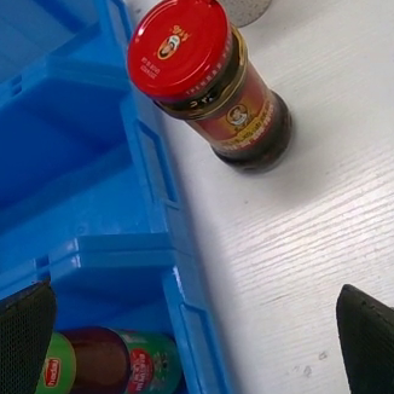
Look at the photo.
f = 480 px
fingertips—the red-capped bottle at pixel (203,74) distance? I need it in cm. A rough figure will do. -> 15cm
